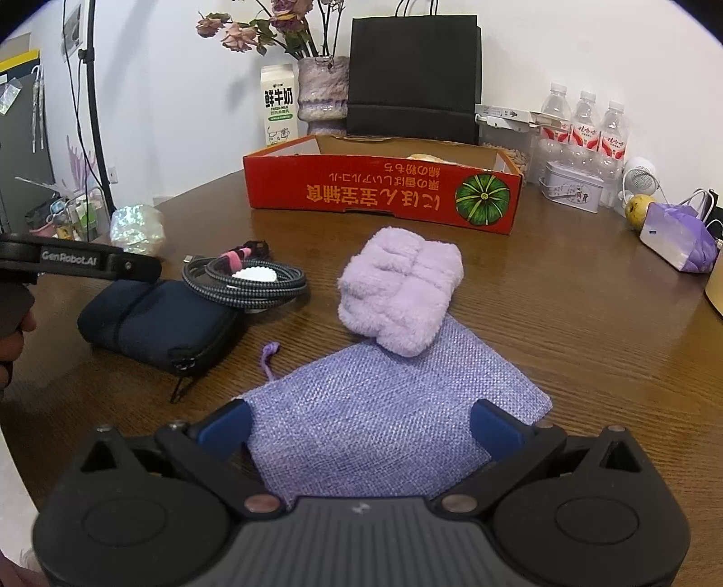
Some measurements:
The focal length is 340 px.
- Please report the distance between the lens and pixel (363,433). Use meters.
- approx. 0.15 m
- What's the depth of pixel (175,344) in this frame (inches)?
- approx. 6 in
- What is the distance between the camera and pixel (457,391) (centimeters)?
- approx. 16 cm
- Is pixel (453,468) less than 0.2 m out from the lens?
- yep
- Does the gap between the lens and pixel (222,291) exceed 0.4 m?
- nope
